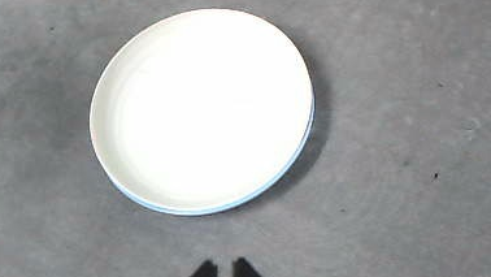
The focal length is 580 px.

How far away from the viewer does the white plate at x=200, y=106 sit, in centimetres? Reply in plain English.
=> That's 54.1 cm.
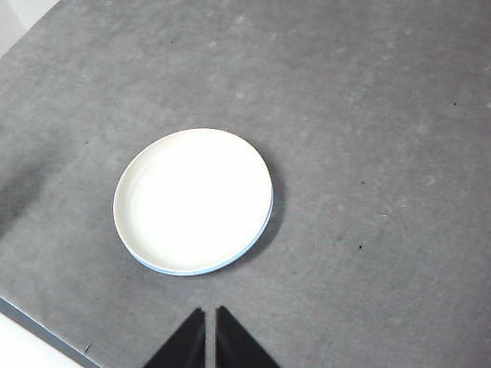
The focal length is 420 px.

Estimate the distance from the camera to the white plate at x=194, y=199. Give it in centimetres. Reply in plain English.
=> That's 53.8 cm.
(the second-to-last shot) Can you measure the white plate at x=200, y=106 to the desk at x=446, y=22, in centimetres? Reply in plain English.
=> That's roughly 23.7 cm.
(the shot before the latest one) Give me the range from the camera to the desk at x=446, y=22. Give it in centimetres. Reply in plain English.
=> The camera is 53.6 cm from the desk at x=446, y=22.
